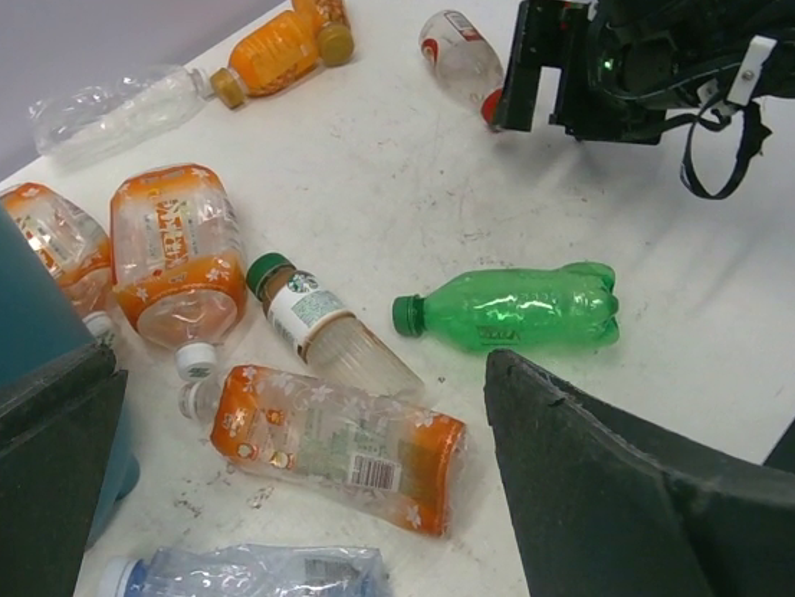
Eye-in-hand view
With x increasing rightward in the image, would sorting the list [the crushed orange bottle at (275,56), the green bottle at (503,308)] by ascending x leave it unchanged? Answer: yes
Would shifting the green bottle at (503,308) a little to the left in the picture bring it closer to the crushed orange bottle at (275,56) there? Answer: yes
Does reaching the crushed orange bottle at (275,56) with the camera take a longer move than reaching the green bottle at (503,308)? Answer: yes
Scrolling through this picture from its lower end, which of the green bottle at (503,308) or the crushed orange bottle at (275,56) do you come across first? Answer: the green bottle
